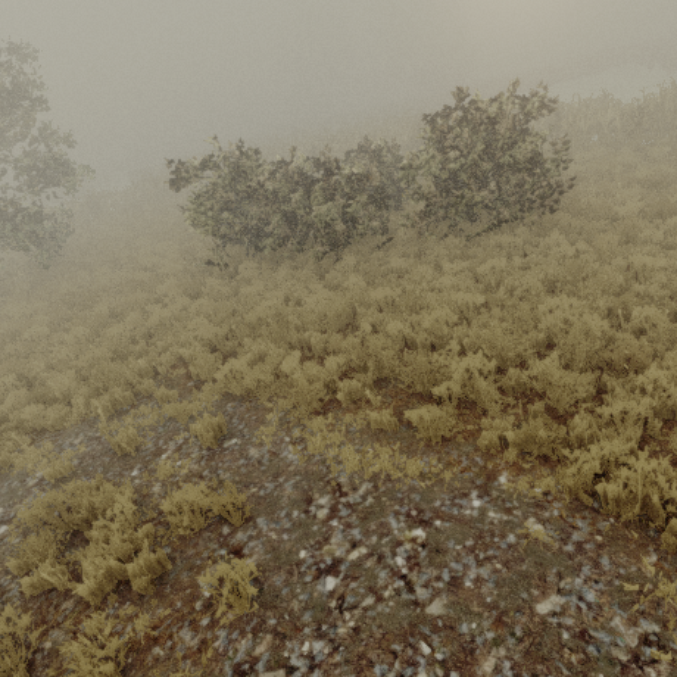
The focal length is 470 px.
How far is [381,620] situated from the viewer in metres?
4.40

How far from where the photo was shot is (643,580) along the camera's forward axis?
163 inches

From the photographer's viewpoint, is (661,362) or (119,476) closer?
(661,362)

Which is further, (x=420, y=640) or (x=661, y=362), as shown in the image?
(x=661, y=362)

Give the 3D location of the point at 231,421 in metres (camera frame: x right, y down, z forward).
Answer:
(-1.74, 1.35, 7.80)

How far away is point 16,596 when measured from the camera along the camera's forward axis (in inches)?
224

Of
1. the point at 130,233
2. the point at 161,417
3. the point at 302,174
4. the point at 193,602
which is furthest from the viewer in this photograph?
the point at 130,233

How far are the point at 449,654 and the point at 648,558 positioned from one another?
205cm

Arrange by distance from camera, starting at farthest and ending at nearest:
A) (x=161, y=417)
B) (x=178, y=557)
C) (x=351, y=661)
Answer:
1. (x=161, y=417)
2. (x=178, y=557)
3. (x=351, y=661)

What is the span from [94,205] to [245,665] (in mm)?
32346

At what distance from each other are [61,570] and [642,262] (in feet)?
32.7

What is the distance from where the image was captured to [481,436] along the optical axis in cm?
595

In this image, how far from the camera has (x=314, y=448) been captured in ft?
21.9

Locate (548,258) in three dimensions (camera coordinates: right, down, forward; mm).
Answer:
(4401, -1687, 9687)

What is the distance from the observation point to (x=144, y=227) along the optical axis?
76.2 feet

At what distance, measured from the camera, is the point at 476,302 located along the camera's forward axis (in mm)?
8431

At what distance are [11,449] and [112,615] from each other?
16.0 ft

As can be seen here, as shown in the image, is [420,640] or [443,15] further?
[443,15]

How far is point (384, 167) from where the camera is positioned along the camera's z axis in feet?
50.1
